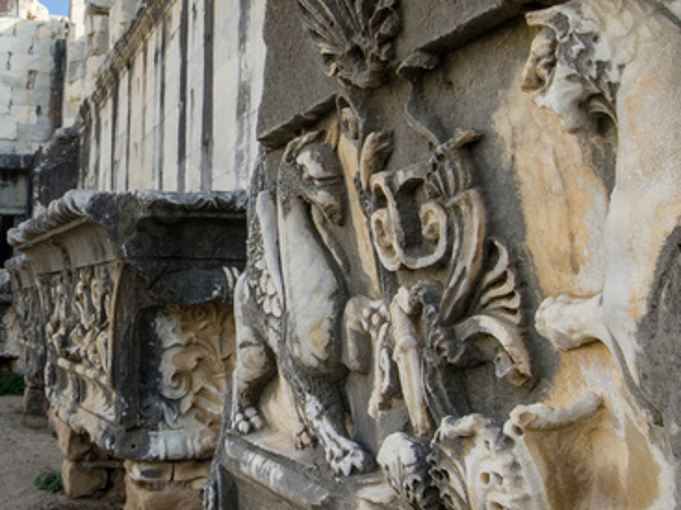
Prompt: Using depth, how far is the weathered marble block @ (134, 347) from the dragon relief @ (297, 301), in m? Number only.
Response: 1.86

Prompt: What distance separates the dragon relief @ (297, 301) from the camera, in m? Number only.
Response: 2.16

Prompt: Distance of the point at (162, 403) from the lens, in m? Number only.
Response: 3.98

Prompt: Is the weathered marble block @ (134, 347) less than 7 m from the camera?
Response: yes

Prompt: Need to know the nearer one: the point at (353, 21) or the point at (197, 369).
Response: point at (353, 21)

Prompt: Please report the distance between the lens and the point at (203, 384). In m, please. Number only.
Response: 4.03

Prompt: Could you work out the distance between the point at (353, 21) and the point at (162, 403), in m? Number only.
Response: 2.34

